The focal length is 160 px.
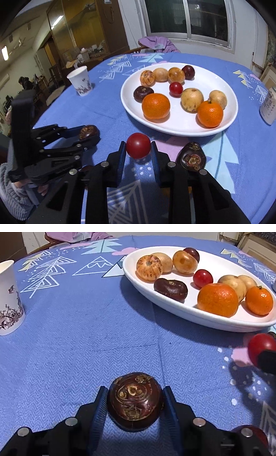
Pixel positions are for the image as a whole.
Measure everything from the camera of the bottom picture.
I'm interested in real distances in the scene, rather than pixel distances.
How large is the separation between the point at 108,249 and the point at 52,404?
14.92 inches

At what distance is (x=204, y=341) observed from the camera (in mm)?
168

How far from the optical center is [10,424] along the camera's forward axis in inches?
3.78

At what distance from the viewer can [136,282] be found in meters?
0.170

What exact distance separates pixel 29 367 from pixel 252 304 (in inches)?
11.20

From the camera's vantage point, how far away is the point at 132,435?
4.12 inches

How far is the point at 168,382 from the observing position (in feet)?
0.441

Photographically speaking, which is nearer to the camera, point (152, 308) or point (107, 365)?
point (107, 365)

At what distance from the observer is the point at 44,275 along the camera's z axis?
0.280 meters

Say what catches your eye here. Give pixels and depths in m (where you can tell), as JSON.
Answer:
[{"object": "blue patterned cloth", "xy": [57, 362], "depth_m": 0.144}, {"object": "dark brown water chestnut", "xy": [135, 401]}]

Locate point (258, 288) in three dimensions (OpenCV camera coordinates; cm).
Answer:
(17.1, -8.1, 17.7)

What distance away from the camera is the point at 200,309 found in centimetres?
16.9

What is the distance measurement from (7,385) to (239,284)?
306 millimetres

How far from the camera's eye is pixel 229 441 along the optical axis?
6.3 centimetres

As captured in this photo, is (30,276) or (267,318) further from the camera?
(30,276)

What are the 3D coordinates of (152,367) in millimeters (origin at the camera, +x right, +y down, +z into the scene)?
(12, 21, 144)

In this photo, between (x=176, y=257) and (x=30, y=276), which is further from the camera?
(x=30, y=276)
